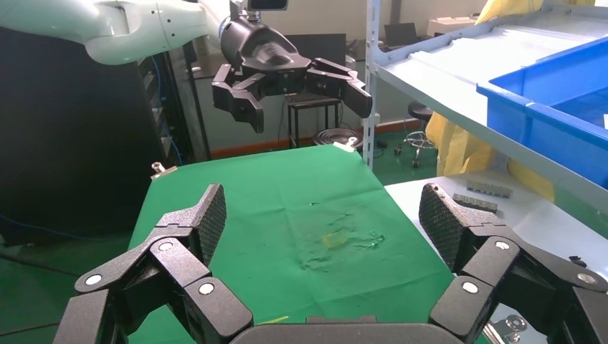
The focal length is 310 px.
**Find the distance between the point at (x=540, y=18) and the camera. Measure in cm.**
around 71.3 centimetres

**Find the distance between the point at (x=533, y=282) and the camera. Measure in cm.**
around 9.1 centimetres

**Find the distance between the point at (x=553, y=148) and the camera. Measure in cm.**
around 32.7 centimetres

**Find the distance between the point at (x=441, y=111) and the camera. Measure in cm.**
around 51.2 centimetres

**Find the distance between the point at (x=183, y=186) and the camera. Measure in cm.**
around 82.8 centimetres

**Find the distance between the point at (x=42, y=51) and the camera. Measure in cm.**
around 138.7 centimetres

